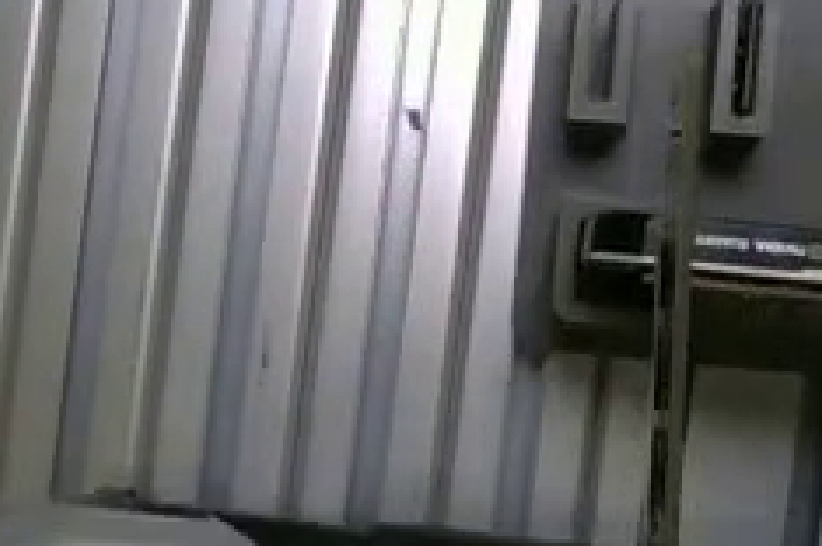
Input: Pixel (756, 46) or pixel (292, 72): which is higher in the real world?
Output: pixel (756, 46)
